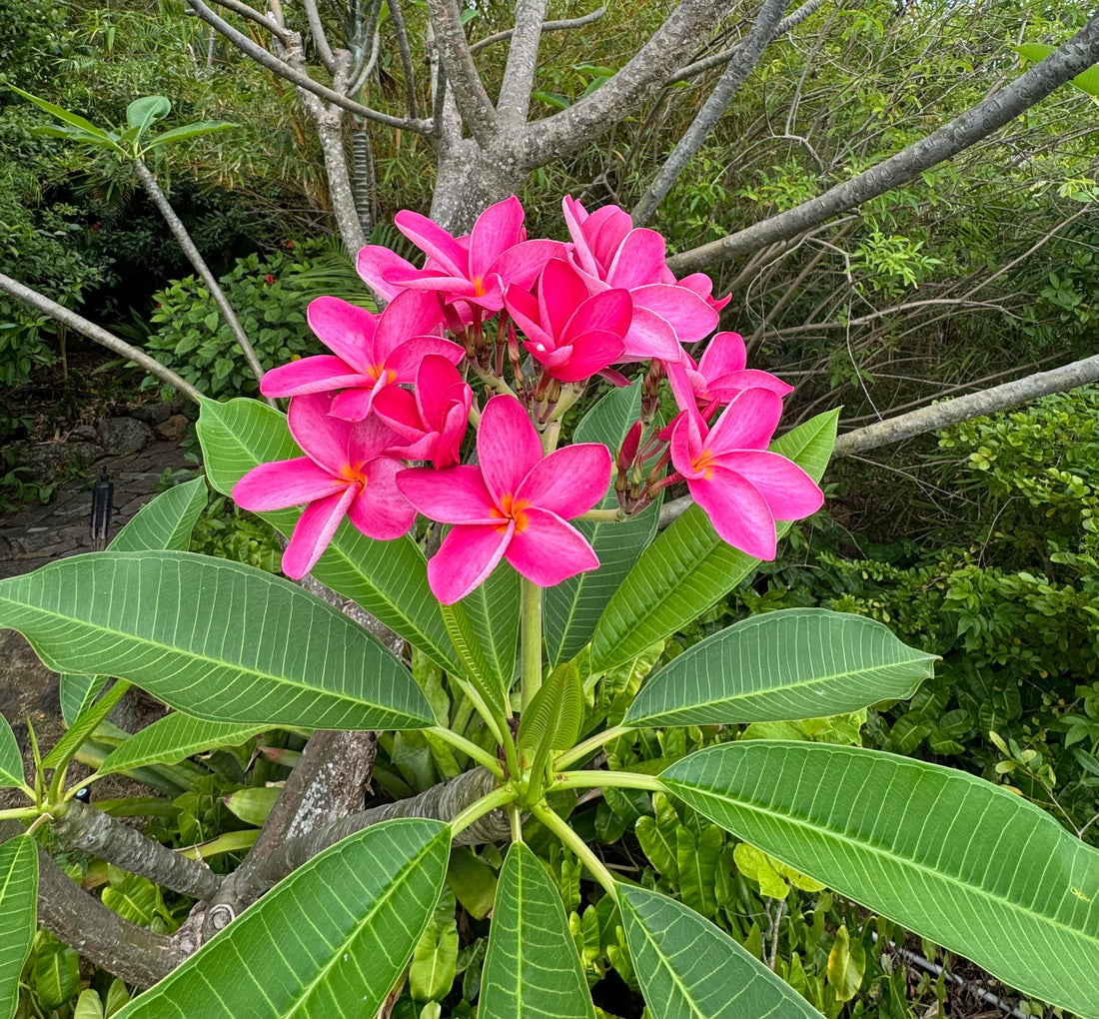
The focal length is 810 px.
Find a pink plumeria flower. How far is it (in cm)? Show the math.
Location: (510, 506)
Endpoints: (429, 562), (604, 449)
Span in the image = sqrt((604 - 429)^2 + (562 - 449)^2) = 208 px
True span ≈ 7.3 cm
Distance from the camera = focal length * true span / span in the image = 810 * 7.3 / 208 = 28.4 cm
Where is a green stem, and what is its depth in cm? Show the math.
Location: (531, 639)
Endpoints: (525, 710), (531, 580)
Span in the image = sqrt((531 - 525)^2 + (710 - 580)^2) = 130 px
True span ≈ 6.2 cm
Distance from the camera = focal length * true span / span in the image = 810 * 6.2 / 130 = 38.6 cm
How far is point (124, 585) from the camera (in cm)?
35.3
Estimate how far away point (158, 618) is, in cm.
35.1
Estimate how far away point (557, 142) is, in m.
0.56
